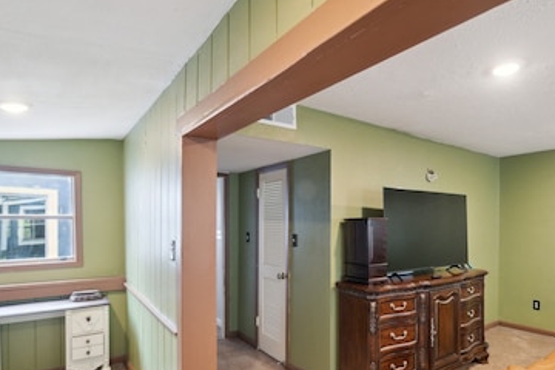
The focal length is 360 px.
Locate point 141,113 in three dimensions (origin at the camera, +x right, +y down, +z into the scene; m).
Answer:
(-0.99, -0.52, 3.00)

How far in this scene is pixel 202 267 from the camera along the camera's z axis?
81.7 inches

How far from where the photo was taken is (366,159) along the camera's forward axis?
321cm

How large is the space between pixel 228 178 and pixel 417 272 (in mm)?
2631

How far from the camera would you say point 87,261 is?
380 cm

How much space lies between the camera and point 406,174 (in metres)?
3.48

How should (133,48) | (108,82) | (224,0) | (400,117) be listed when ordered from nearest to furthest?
(224,0)
(133,48)
(108,82)
(400,117)

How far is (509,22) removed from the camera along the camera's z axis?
5.04 feet

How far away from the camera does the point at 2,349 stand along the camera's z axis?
3.37 metres

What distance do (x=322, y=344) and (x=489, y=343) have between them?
227cm

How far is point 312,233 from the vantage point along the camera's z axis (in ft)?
10.4

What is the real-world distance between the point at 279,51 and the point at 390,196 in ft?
6.88

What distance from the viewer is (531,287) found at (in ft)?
13.1

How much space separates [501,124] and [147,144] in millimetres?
3018

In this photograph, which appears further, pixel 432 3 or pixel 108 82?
pixel 108 82

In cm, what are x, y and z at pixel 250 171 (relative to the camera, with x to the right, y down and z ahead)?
(-26, -12, 439)

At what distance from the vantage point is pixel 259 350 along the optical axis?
3.91 meters

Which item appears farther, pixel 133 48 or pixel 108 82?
pixel 108 82

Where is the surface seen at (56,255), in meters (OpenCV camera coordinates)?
(-2.08, 0.72, 3.78)

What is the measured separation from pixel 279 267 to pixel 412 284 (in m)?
1.41

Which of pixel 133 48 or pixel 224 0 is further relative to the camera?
pixel 133 48

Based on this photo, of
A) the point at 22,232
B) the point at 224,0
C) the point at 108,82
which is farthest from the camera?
the point at 22,232

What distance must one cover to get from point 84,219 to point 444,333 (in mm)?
3599
